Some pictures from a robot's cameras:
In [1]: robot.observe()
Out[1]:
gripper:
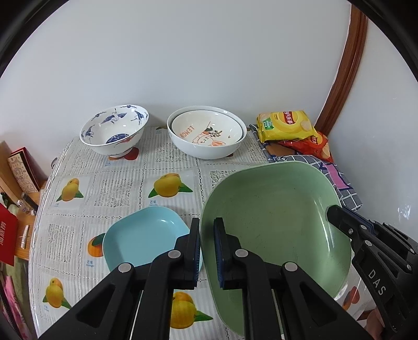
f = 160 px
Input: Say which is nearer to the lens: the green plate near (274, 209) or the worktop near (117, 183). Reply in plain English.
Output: Looking at the green plate near (274, 209) and the worktop near (117, 183), the camera sits closer to the green plate.
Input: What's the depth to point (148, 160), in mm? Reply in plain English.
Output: In camera coordinates, point (148, 160) has a depth of 363 millimetres.
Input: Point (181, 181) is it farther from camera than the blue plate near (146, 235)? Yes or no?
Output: Yes.
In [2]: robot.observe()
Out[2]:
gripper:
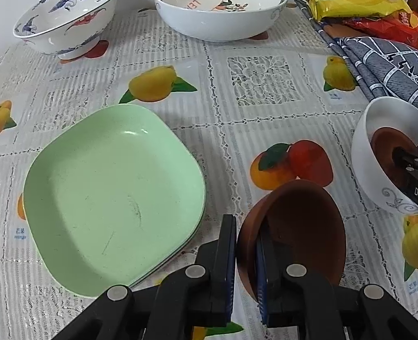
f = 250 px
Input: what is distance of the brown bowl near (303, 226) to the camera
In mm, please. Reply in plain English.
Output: The depth of the brown bowl near (303, 226) is 127 millimetres.
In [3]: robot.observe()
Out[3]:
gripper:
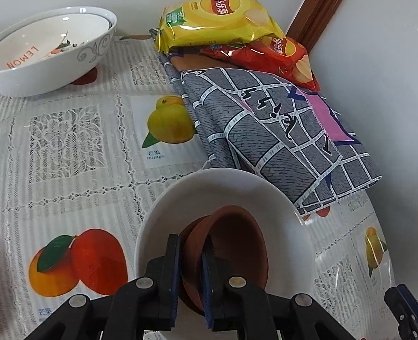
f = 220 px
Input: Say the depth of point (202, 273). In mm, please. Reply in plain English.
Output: From the lens, point (202, 273) is about 90 millimetres away.
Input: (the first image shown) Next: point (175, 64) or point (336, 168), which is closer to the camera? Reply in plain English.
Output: Of point (175, 64) and point (336, 168), the one in front from the camera's view is point (175, 64).
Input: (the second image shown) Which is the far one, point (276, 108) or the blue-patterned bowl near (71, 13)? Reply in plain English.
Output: Between point (276, 108) and the blue-patterned bowl near (71, 13), the greater distance from the camera belongs to the blue-patterned bowl near (71, 13).
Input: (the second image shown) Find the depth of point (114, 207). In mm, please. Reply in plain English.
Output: The range from the camera to point (114, 207) is 197 millimetres.
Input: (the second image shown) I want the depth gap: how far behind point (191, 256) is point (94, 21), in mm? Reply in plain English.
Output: Measured from the camera, point (94, 21) sits behind point (191, 256) by 69 millimetres.
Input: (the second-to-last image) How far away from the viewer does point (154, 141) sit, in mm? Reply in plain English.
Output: The camera's distance to point (154, 141) comes out to 210 millimetres.
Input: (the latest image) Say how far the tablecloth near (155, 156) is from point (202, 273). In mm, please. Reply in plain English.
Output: The 3D distance between the tablecloth near (155, 156) and point (202, 273) comes to 134 millimetres.
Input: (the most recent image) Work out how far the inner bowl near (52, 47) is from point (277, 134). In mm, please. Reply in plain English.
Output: The inner bowl near (52, 47) and point (277, 134) sit about 341 millimetres from each other.
